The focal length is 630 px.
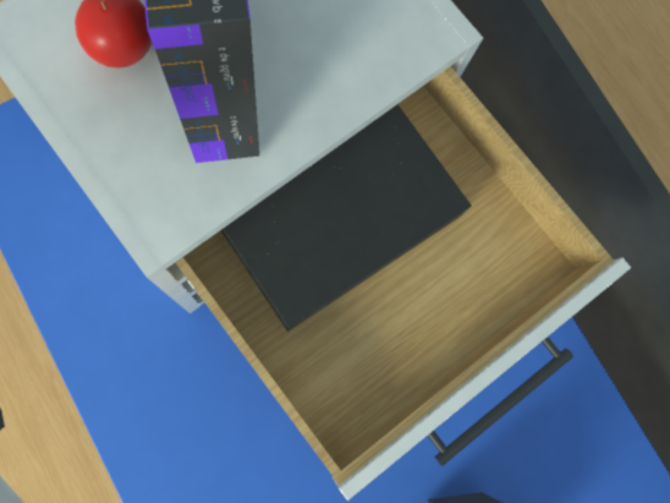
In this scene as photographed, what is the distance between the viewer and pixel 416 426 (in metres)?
0.54

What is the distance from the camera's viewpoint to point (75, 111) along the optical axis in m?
0.55

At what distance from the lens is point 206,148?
51.8cm

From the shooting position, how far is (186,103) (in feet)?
1.42

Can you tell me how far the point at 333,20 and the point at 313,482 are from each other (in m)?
0.52

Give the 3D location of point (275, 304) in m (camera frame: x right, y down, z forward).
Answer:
(-0.053, 0.047, 0.564)

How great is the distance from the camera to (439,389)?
0.56 m

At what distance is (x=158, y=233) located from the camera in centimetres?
53.2

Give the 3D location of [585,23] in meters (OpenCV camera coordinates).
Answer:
(0.715, -0.652, 1.866)

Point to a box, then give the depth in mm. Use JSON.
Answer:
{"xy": [206, 58], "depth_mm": 380}

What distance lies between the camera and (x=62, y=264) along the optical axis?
0.79m

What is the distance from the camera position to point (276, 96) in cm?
56.8

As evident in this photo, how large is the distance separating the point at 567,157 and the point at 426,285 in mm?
344
